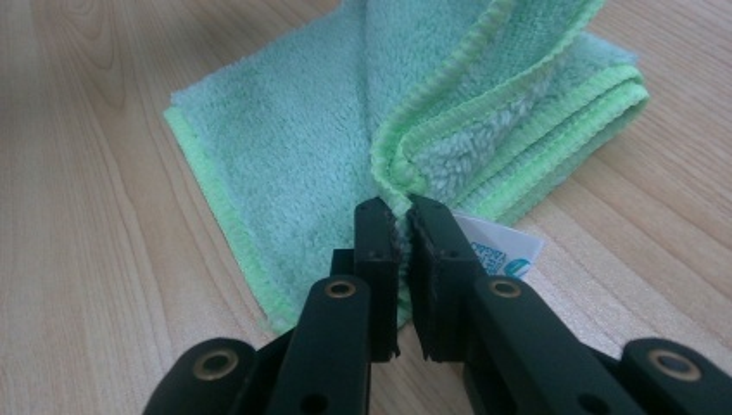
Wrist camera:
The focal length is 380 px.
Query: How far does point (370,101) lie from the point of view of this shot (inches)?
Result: 4.9 in
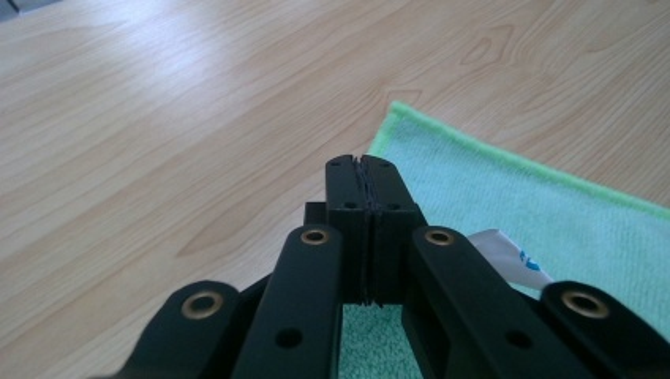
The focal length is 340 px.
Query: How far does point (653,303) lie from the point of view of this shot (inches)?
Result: 5.7 in
